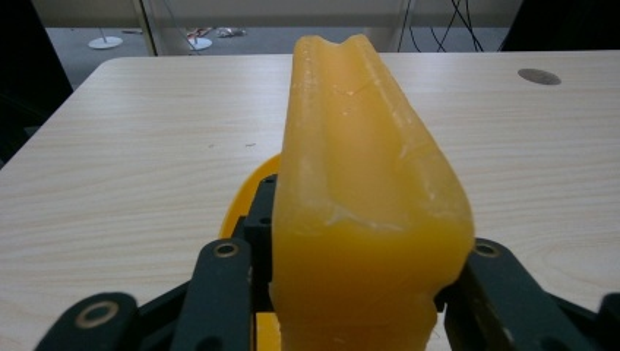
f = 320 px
(1) camera to the spot at pixel (538, 164) distance pls
(A) 277 mm
(B) 1137 mm
(C) 562 mm
(D) 137 mm
Solution: (A)
(2) Give me the depth of the spot at pixel (154, 25).
(A) 1414 mm
(B) 4828 mm
(C) 2613 mm
Solution: (A)
(3) From this vantage point, how far off is the spot at pixel (50, 247)?
(A) 298 mm
(B) 189 mm
Solution: (B)
(4) which one is more distant the spot at pixel (40, 256) or the spot at pixel (562, 220)
(A) the spot at pixel (562, 220)
(B) the spot at pixel (40, 256)
Solution: (A)
(5) how far away is the spot at pixel (38, 323) from the camera in this shot
(A) 73 mm
(B) 157 mm
Solution: (B)
(6) Could you estimate how far the spot at pixel (573, 187) is from the camera?
(A) 145 mm
(B) 257 mm
Solution: (B)
